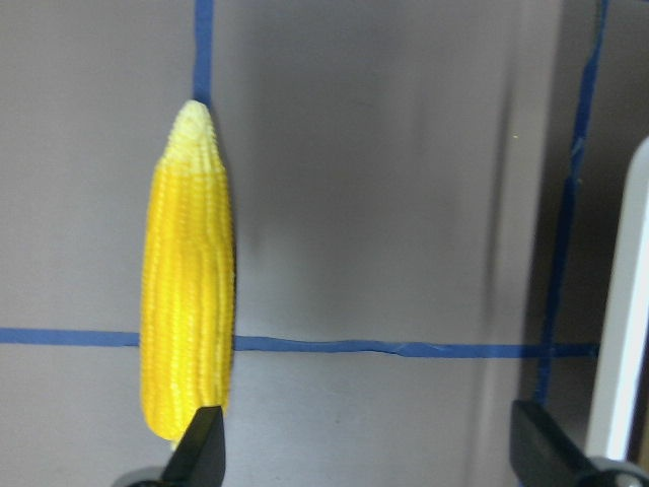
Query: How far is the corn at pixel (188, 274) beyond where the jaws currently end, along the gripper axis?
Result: 8.6 centimetres ahead.
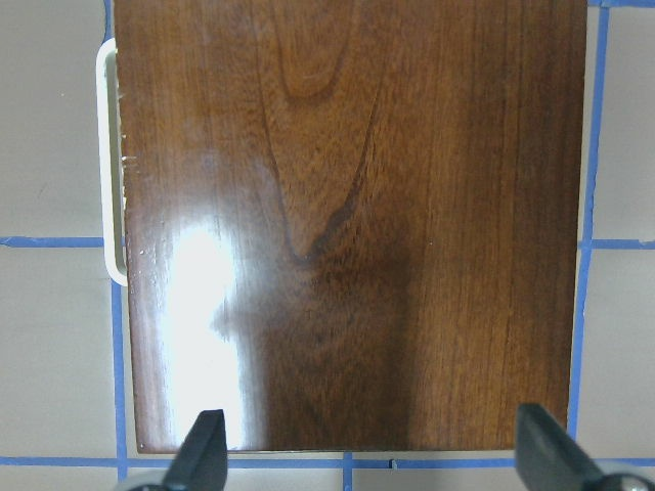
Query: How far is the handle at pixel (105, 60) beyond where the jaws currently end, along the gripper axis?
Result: 16.8 centimetres ahead.
